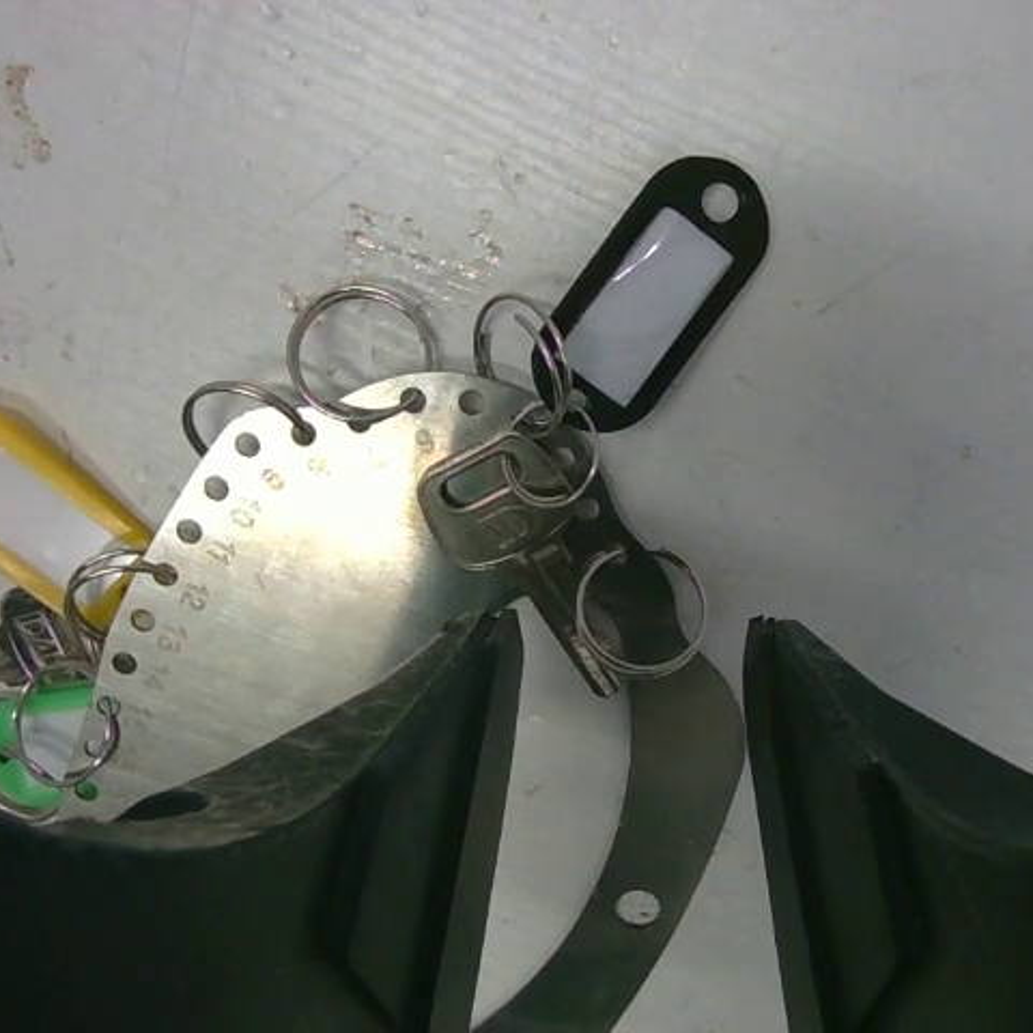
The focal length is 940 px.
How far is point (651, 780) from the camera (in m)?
0.179
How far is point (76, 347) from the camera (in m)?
0.162
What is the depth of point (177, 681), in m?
0.177
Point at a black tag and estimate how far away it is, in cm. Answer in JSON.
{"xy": [696, 188], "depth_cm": 15.0}
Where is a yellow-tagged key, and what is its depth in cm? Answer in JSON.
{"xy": [5, 493], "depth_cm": 16.5}
